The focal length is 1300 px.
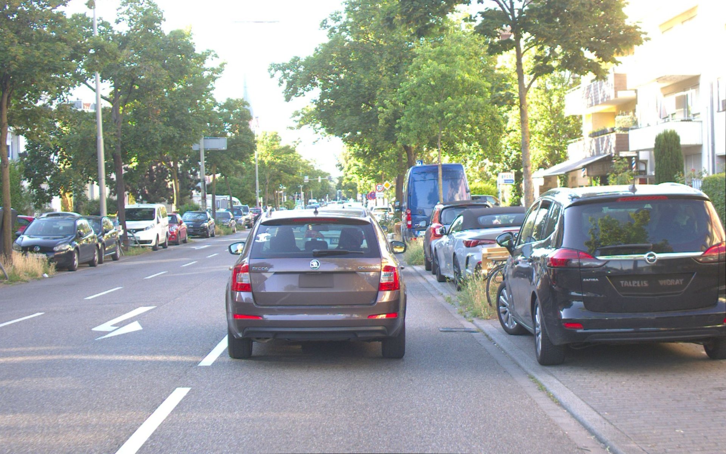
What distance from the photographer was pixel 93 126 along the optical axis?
146 ft

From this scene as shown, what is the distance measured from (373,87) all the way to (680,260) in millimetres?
37852

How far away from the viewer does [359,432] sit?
8651 mm

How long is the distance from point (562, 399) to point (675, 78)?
43.3 meters

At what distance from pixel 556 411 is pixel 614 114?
58.0 meters

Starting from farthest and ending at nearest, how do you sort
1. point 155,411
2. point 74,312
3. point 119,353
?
point 74,312 > point 119,353 > point 155,411

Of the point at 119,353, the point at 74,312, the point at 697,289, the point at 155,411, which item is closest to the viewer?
the point at 155,411

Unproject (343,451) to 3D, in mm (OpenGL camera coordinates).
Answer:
(-104, -1401, -7965)

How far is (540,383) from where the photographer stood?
11.1 meters

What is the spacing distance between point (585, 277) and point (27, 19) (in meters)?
22.9

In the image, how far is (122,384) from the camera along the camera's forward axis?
10.8 meters

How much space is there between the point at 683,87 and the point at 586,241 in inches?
1796

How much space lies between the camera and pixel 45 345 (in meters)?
14.3

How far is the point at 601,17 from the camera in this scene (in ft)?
60.8

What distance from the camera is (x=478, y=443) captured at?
833 cm

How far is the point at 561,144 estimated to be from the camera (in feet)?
245

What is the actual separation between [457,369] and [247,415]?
318 cm

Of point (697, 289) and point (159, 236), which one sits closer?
point (697, 289)

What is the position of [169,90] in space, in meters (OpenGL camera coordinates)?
(-6.78, 4.65, -46.03)

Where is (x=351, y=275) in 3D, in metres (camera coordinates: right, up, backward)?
(-0.08, -0.47, -11.45)

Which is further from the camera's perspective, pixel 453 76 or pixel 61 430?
pixel 453 76

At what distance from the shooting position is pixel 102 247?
37020mm

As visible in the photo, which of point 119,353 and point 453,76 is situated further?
point 453,76
